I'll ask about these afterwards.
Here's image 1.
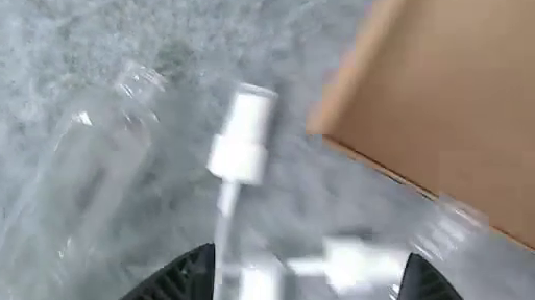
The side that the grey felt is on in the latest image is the left.
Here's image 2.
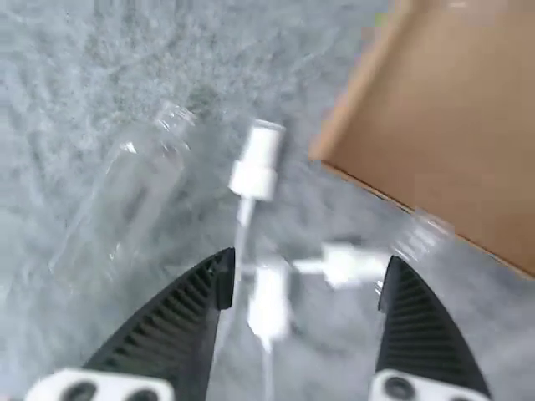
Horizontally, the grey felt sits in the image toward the left.
